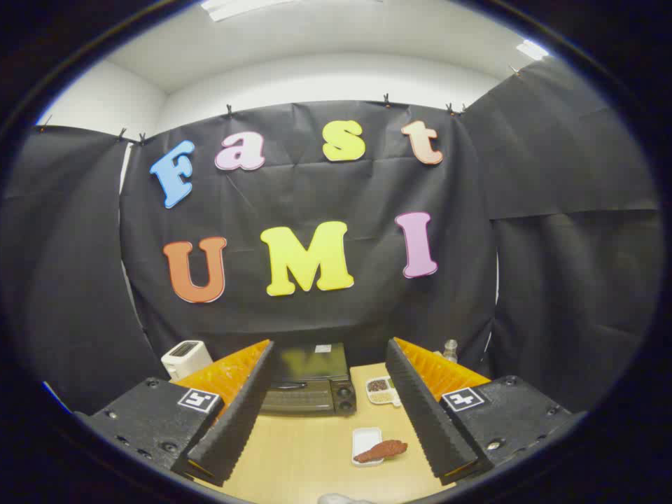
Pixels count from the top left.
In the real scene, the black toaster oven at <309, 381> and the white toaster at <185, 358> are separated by 48.7 cm, point to point.
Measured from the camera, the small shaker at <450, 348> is 57.5 cm away.
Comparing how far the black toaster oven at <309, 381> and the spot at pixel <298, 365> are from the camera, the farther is the spot at pixel <298, 365>.
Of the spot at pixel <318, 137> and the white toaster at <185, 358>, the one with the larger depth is the spot at pixel <318, 137>.
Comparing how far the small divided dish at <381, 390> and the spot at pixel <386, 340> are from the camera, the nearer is the small divided dish at <381, 390>.
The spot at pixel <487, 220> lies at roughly 92.9 cm from the camera.
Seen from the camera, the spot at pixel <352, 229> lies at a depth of 91.0 cm.
